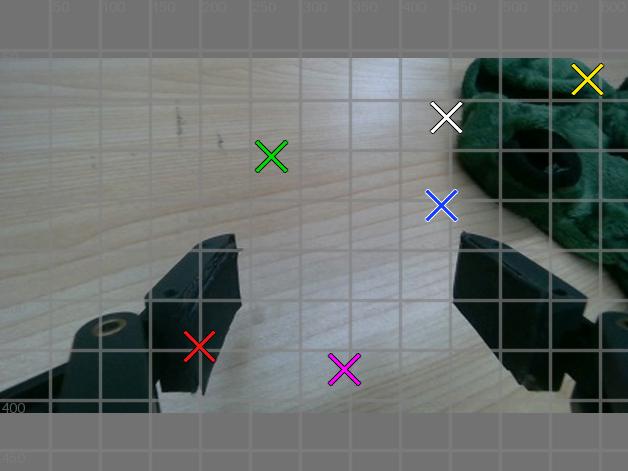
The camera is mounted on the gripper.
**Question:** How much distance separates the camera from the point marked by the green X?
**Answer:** About 181 mm

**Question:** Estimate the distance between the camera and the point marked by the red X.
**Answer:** About 69 mm

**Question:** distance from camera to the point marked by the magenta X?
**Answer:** About 131 mm

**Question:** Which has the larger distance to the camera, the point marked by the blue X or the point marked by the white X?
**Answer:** The point marked by the white X

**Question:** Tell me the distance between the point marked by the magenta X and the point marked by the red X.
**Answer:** About 79 mm

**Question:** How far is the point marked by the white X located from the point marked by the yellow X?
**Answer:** About 103 mm

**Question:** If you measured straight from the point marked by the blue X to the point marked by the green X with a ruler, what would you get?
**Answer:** About 99 mm

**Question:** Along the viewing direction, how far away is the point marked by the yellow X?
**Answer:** About 222 mm

